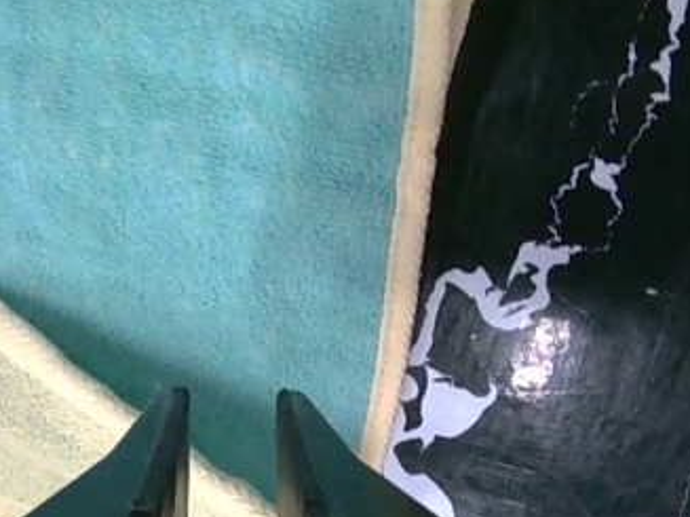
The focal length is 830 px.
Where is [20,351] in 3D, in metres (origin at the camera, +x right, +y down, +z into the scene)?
(-0.084, 0.024, 0.205)

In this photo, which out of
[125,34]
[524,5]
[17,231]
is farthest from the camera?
[17,231]

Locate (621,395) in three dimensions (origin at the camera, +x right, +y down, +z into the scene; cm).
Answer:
(5.4, 2.8, 17.1)

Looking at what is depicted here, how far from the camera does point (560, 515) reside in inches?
7.28

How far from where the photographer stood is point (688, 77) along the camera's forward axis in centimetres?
14.8

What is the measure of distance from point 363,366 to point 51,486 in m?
0.105

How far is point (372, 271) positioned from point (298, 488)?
0.069 metres

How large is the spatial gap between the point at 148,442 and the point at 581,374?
0.313 ft

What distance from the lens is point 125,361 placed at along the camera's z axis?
7.86 inches

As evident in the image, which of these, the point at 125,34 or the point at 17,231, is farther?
the point at 17,231

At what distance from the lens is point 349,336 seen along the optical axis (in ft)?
0.585

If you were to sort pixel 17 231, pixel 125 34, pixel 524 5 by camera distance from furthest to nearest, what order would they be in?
pixel 17 231 → pixel 125 34 → pixel 524 5

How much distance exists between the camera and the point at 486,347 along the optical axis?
0.177 meters

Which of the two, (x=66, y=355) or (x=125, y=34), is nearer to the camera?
(x=125, y=34)

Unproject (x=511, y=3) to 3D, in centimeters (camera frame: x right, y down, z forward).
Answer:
(2.9, -4.5, 15.2)

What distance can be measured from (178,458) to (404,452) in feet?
0.270

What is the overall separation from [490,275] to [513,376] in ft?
0.076

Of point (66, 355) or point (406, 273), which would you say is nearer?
point (406, 273)

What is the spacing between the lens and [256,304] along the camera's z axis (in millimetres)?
182

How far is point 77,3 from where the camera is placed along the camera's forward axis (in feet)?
0.569

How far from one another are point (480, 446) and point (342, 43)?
0.091 metres

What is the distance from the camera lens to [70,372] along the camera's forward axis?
204mm

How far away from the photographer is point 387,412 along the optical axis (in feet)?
0.602
